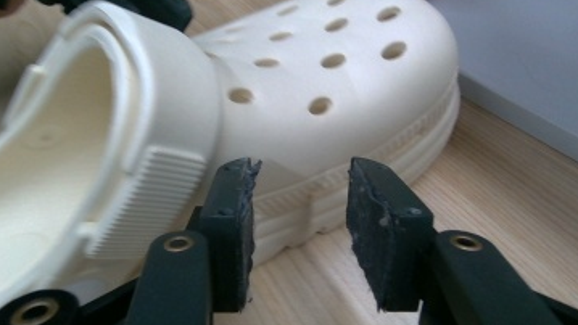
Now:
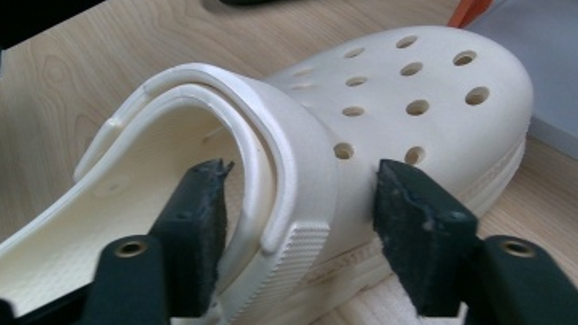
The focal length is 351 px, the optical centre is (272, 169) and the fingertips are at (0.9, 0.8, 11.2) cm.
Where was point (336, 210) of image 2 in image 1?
[218, 145]
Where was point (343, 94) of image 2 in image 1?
[263, 47]
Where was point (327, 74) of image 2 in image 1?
[255, 30]
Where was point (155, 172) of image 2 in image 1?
[88, 125]
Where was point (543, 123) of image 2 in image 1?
[482, 87]
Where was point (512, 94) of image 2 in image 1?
[432, 49]
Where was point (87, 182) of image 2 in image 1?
[16, 131]
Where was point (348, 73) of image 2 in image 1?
[275, 29]
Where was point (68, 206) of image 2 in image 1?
out of view
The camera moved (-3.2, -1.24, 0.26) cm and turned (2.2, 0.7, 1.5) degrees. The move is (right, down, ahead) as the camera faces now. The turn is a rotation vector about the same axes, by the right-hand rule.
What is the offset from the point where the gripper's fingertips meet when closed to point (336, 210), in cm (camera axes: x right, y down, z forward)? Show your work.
In image 1: (218, 145)
Lens distortion: small
With the camera's turn undone = (218, 145) rotated by (-2.2, -0.7, -1.5) degrees = (213, 160)
Disparity in x = 213 − 336 = -123 px
Pixels from centre = 213 − 272 = -59 px
Depth = (focal length × move right − pixels from centre × move ahead) / disparity = (351 × (-3.2) − (-59) × 0.26) / (-123) = (-1123.2 − (-15.34)) / (-123) = -1107.86 / (-123) = 9.0 cm
Right of the camera = (x − centre x) × depth / focal length = (336 − 272) × 9.0 / 351 = 1.6 cm
Down from the camera = (y − centre y) × depth / focal length = (210 − 169) × 9.0 / 351 = 1.1 cm
From the fingertips = (right, down, depth) − fingertips = (1.6, 1.1, 9.0) − (0.9, 0.8, 11.2) = (0.7, 0.3, -2.2) cm
If I closed now, would that point be between the fingertips? yes
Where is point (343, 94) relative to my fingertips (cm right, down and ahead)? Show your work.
In image 1: (263, 47)
Lens distortion: small
With the camera's turn undone = (263, 47) rotated by (-2.2, -0.7, -1.5) degrees = (256, 62)
Disparity in x = 256 − 343 = -87 px
Pixels from centre = 256 − 272 = -16 px
Depth = (focal length × move right − pixels from centre × move ahead) / disparity = (351 × (-3.2) − (-16) × 0.26) / (-87) = (-1123.2 − (-4.16)) / (-87) = -1119.04 / (-87) = 12.9 cm
Right of the camera = (x − centre x) × depth / focal length = (343 − 272) × 12.9 / 351 = 2.6 cm
Down from the camera = (y − centre y) × depth / focal length = (94 − 169) × 12.9 / 351 = -2.8 cm
From the fingertips = (right, down, depth) − fingertips = (2.6, -2.8, 12.9) − (0.9, 0.8, 11.2) = (1.7, -3.6, 1.7) cm
If I closed now, would that point be between the fingertips? no
